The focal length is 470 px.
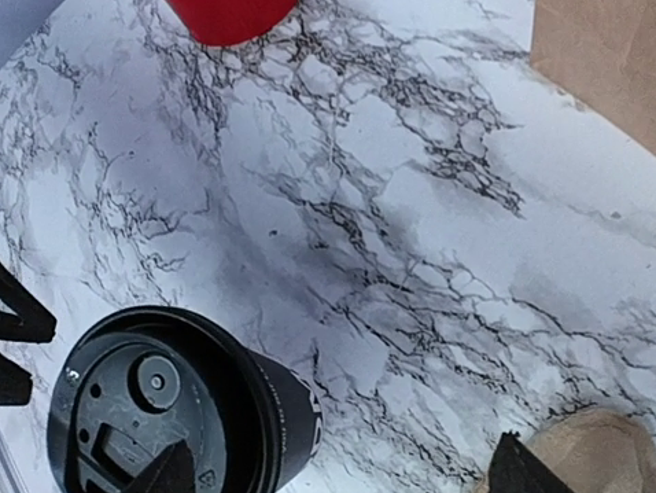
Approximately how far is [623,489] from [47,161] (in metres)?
0.47

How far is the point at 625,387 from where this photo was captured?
0.665 ft

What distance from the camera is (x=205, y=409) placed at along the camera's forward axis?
13.0cm

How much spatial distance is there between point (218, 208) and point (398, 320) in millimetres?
136

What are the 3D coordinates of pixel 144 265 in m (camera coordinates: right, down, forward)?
(-0.123, 0.014, 0.304)

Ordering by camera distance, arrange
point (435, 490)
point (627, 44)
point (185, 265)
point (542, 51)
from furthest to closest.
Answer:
1. point (185, 265)
2. point (542, 51)
3. point (435, 490)
4. point (627, 44)

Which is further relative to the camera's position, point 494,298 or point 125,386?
point 494,298

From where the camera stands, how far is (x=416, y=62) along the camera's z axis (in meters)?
0.29

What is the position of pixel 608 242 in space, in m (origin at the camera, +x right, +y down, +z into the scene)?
(0.152, -0.001, 0.227)

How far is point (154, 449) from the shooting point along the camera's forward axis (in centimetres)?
13.1

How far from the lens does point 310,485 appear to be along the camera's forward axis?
23.3cm

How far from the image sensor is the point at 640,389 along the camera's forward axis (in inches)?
7.87

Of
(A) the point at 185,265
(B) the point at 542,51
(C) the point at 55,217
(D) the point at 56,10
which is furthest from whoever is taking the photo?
(D) the point at 56,10

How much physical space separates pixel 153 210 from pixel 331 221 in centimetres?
13.1

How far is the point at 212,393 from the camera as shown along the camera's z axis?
0.429ft

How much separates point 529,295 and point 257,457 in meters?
0.16

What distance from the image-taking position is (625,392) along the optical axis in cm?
20.2

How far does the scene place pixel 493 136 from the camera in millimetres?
263

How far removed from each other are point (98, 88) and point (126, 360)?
0.33 metres

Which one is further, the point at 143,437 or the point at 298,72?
the point at 298,72

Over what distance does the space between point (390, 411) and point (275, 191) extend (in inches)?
5.81

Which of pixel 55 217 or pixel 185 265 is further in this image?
pixel 55 217

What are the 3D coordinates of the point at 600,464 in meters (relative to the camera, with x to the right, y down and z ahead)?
(0.115, 0.094, 0.164)
